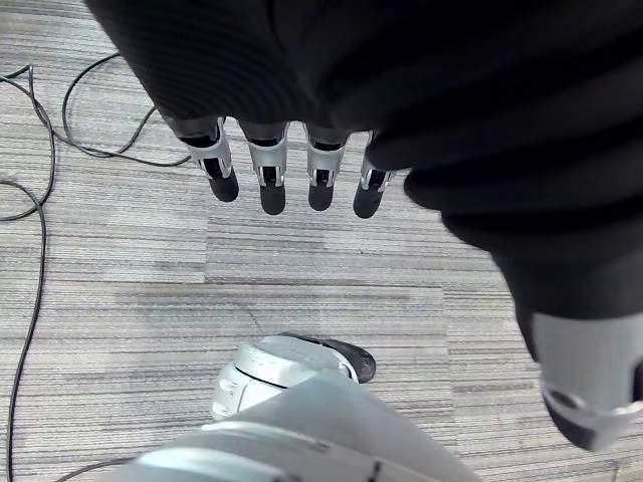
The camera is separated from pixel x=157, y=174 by 555 millimeters.
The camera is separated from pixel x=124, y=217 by 530 millimeters.
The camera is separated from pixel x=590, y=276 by 74 millimeters.
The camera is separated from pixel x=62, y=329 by 481 millimeters.
